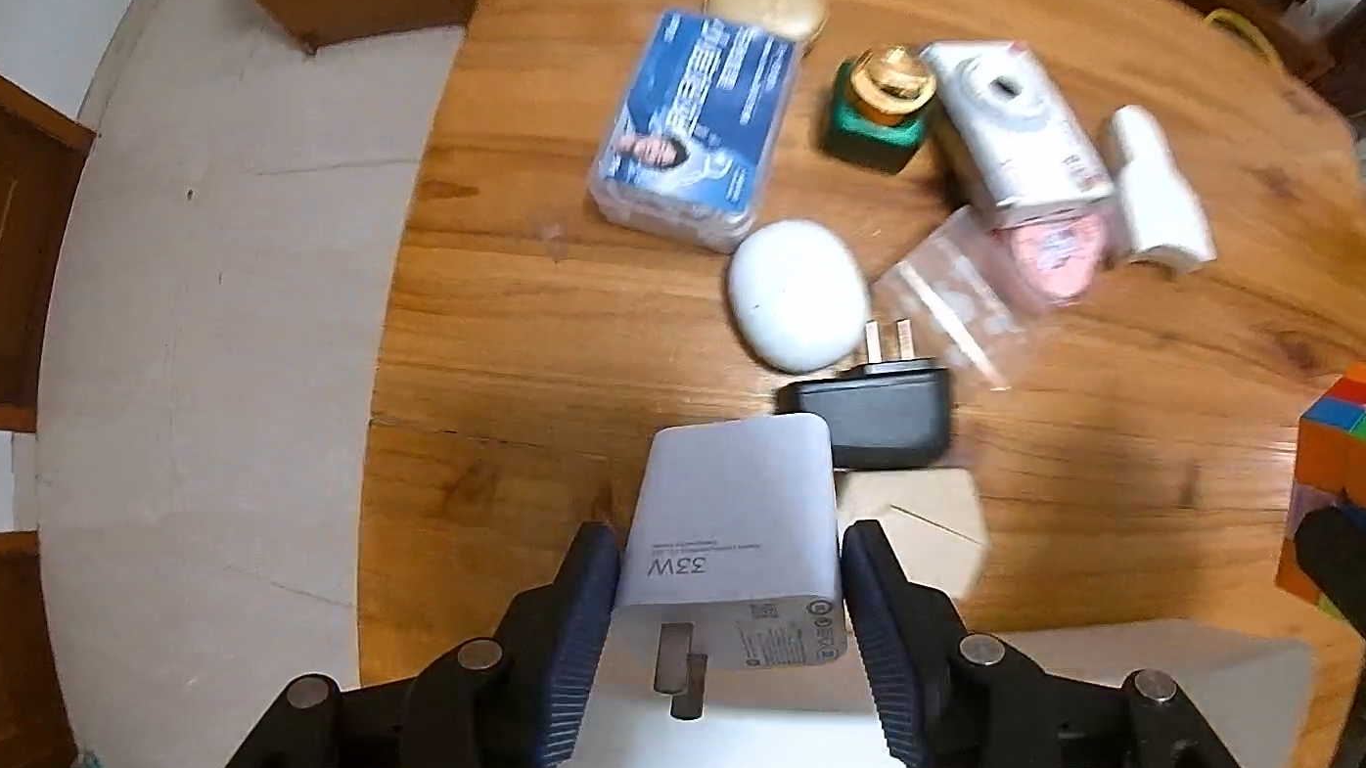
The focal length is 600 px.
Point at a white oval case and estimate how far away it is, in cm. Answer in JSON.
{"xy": [798, 290], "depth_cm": 21.2}
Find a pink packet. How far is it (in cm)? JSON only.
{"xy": [1058, 252], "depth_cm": 22.1}
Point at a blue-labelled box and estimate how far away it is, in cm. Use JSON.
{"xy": [696, 124], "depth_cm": 20.4}
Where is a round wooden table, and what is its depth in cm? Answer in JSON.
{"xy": [1115, 3], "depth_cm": 25.8}
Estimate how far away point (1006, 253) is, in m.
0.22
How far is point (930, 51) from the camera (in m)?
0.23
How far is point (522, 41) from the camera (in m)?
0.24
